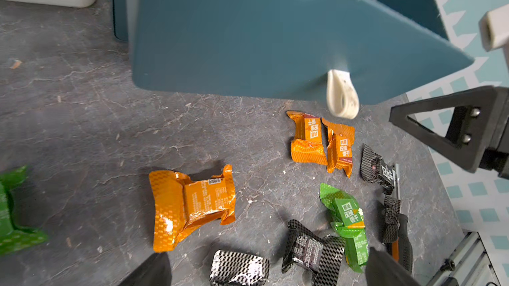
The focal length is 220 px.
How far should you strafe to line up with the green cookie packet at (340, 203)? Tell me briefly.
For the green cookie packet at (340, 203): 0.105 meters right.
Tell me how much farther the gripper must advance to line up with the green cookie packet at (340, 203). Tell me briefly.
Roughly 0.177 meters.
